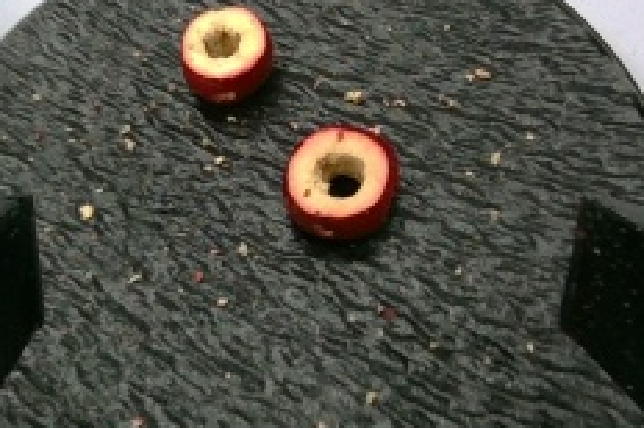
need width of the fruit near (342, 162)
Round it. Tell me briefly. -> Around 3cm, I'd say.
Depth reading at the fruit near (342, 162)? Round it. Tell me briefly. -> I'd estimate 16cm.
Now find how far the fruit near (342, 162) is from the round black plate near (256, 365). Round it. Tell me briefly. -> Around 6cm, point to point.
